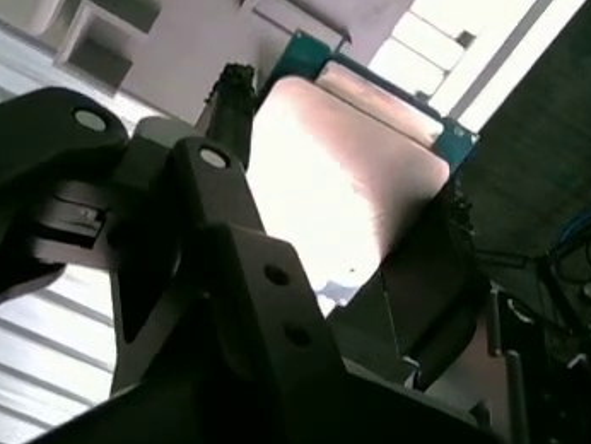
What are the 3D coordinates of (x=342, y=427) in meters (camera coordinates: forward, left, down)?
(0.069, -0.005, 0.021)

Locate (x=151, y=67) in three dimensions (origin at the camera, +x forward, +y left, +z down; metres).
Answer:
(0.362, 0.077, -0.083)

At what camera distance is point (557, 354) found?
111 millimetres

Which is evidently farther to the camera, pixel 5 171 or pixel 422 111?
pixel 422 111

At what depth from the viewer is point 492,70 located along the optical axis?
374 millimetres

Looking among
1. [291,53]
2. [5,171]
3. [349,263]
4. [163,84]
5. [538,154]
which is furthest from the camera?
[538,154]

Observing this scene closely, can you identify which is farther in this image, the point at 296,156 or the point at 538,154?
the point at 538,154

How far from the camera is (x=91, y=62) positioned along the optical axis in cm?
33.4

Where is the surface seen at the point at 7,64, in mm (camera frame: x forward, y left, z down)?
(366, 158, -87)

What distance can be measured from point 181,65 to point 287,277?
0.29 meters

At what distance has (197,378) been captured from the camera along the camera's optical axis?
7.7cm

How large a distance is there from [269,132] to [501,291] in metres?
0.05

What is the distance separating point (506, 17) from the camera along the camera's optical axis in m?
0.36

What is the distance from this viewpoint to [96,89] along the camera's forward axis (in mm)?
377

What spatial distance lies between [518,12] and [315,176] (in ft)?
0.86

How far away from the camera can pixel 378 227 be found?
5.90 inches

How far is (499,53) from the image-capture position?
369 millimetres

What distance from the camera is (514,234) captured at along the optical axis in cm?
143.8

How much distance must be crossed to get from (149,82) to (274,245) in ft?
0.97

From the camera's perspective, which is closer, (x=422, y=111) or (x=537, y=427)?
(x=537, y=427)

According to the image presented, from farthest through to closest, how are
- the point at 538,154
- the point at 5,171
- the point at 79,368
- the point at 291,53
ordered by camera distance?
1. the point at 538,154
2. the point at 79,368
3. the point at 291,53
4. the point at 5,171

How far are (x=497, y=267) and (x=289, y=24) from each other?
1181 mm

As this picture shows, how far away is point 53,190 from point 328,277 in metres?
0.07
